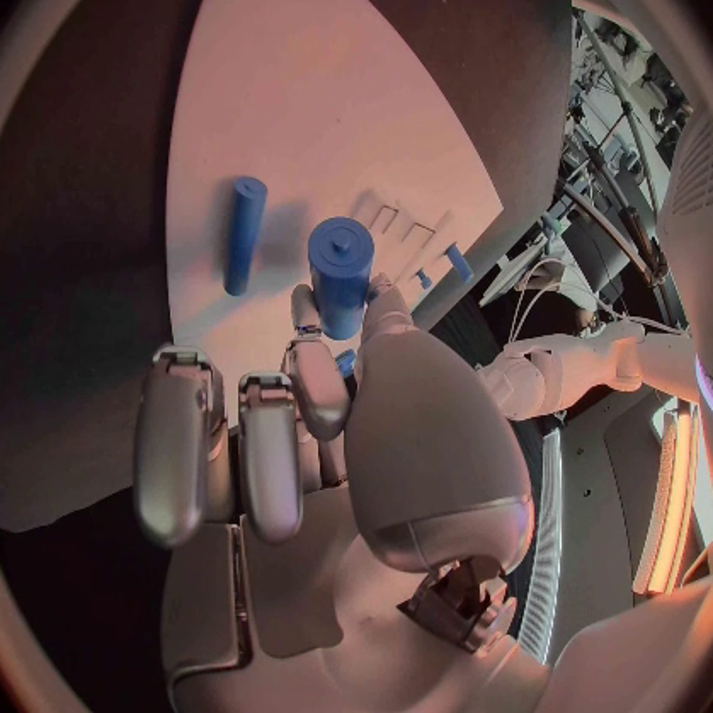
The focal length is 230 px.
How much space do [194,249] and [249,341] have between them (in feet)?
0.30

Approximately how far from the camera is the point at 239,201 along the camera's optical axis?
76 mm

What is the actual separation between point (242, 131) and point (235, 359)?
0.15 m

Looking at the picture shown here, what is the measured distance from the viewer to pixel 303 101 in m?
0.07

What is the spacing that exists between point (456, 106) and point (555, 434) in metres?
3.33

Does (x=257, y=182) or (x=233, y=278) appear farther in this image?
(x=233, y=278)

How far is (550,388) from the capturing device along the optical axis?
0.31 meters

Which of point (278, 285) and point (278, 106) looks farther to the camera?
point (278, 285)

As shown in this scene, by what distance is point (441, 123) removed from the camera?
0.355 feet

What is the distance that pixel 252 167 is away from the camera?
77mm

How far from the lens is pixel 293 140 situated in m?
0.08

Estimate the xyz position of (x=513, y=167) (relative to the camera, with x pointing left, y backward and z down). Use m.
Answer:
(-0.189, -0.201, -0.182)

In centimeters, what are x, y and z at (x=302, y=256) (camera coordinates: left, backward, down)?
(3.5, -13.9, -5.1)

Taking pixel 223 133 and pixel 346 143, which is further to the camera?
pixel 346 143

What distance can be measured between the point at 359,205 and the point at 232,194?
0.08m

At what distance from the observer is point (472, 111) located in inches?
4.35

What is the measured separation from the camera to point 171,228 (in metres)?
0.07
